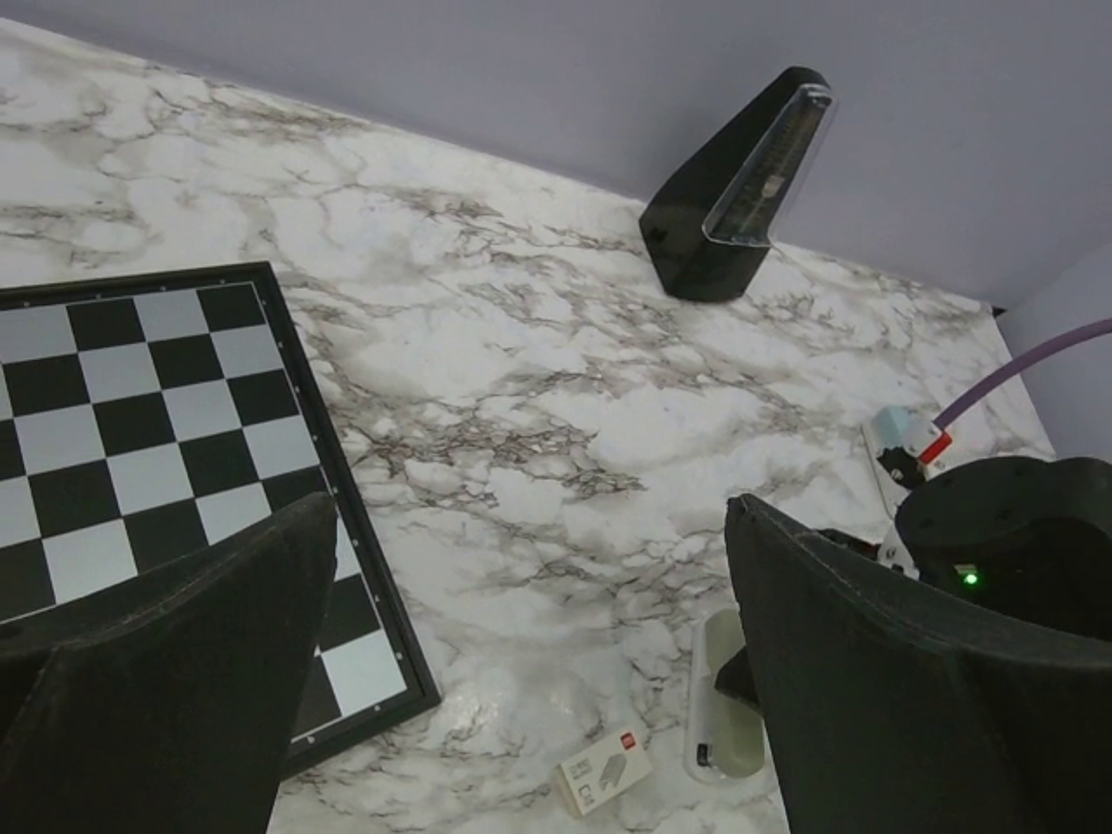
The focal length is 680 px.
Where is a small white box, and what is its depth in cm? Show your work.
Pixel: (612, 765)
Endpoints: (561, 795), (644, 748)
Size in the image = sqrt((644 - 561)**2 + (795 - 748)**2) = 95 px
Real size ~ 5.7 cm
Distance from the camera = focal length * real size / size in the image = 680 * 5.7 / 95 = 40.8 cm
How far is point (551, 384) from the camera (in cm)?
54.3
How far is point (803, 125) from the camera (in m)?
0.541
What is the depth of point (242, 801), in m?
0.105
